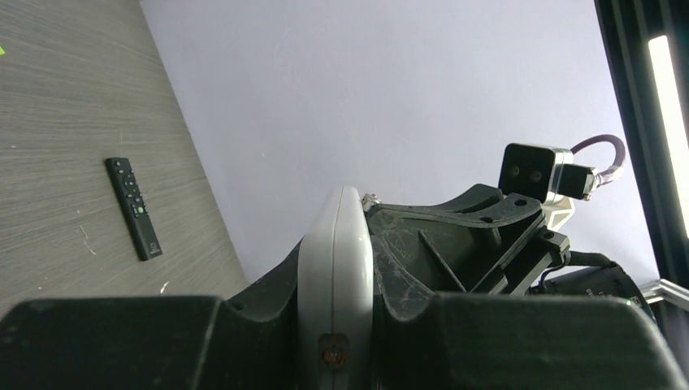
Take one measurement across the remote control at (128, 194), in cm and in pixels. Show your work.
Actual size ≈ 14.9 cm
Opposite edges: (115, 157), (151, 257)
Apparent size = sqrt((151 - 115)^2 + (257 - 157)^2) = 106 px
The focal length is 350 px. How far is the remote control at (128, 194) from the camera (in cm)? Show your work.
Distance from the camera = focal length * actual size / apparent size = 350 * 14.9 / 106 = 49.2 cm
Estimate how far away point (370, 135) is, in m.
0.79
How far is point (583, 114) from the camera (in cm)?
78.4
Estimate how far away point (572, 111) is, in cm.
78.3
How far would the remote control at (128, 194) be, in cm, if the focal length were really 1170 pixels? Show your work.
Distance from the camera = focal length * actual size / apparent size = 1170 * 14.9 / 106 = 164.5 cm
